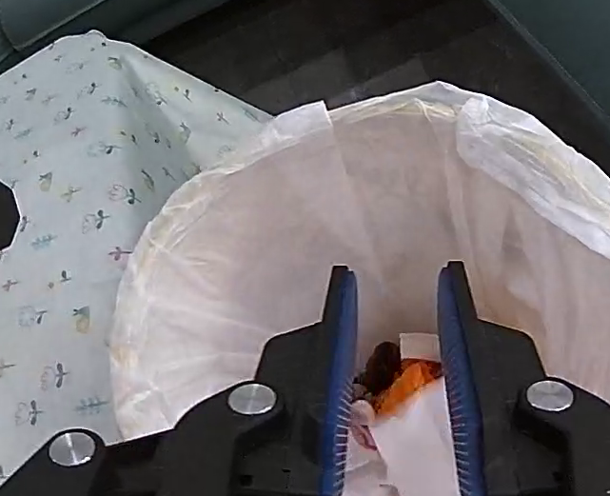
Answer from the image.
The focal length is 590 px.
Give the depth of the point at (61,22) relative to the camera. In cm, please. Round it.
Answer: 87 centimeters.
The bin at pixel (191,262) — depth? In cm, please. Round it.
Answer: 33 centimeters.
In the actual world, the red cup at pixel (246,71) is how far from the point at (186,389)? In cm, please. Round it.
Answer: No red cup visible.
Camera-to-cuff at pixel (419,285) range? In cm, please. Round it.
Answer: Cuff not found.
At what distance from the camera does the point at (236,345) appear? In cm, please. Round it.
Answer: 37 centimeters.
